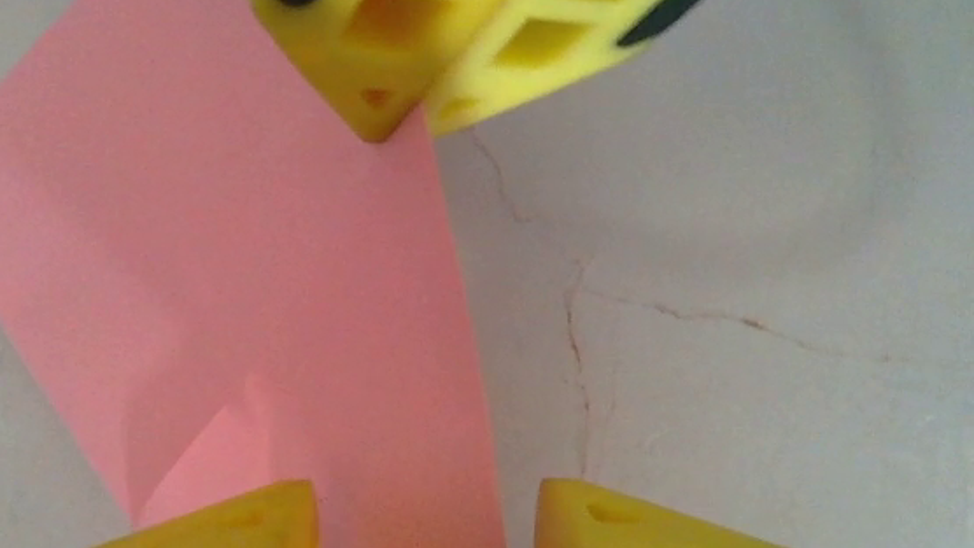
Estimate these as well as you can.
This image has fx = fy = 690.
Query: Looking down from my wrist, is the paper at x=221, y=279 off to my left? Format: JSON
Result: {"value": true}
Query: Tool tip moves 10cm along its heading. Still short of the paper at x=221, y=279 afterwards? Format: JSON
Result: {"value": false}
